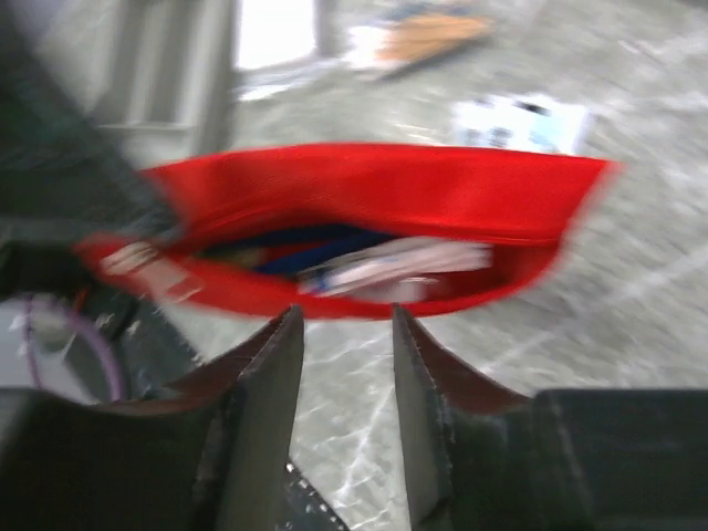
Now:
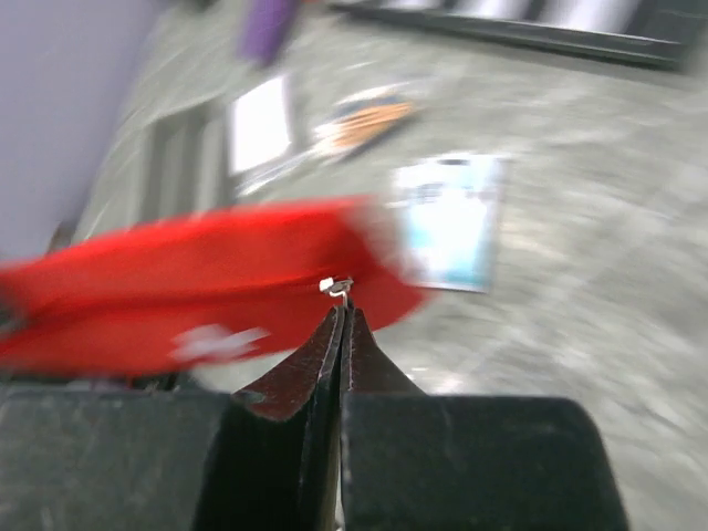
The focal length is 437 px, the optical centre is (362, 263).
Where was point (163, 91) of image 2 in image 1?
out of view
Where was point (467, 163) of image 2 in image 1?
[547, 112]
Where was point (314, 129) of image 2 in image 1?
[349, 31]
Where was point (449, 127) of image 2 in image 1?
[530, 62]
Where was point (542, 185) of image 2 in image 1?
[639, 157]
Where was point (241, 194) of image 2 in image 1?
[241, 98]
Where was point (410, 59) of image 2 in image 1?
out of view
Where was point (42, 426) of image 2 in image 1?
on the gripper
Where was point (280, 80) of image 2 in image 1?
out of view
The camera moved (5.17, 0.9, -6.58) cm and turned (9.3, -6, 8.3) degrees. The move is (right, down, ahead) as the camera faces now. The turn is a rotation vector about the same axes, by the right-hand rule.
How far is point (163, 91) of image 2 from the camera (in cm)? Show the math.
Match in image 1: out of view, so can't triangulate
Estimated depth: about 59.2 cm
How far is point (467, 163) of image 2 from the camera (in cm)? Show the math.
Match in image 1: (547, 112)
Lens distortion: small
With the camera's turn undone = (547, 112) rotated by (-9.3, 6, -8.3) degrees = (574, 154)
Parallax in x = 574 - 467 = 107 px
Pixels from centre = 574 - 362 = 212 px
Depth = (focal length * move right - pixels from centre * move ahead) / parallax = (437 * 5.17 - 212 * (-6.58)) / 107 = (2259.29 - (-1394.96)) / 107 = 3654.25 / 107 = 34.2 cm
